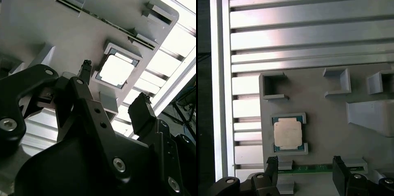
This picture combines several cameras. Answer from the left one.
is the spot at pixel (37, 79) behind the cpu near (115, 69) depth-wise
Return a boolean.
False
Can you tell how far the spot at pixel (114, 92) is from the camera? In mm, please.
It's about 286 millimeters away.
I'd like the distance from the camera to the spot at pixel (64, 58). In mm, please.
I'd say 248 millimeters.
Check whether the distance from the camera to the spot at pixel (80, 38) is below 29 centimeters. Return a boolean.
True
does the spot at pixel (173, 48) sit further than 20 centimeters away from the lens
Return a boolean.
True
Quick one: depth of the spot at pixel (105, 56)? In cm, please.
Roughly 24.6 centimeters from the viewpoint.
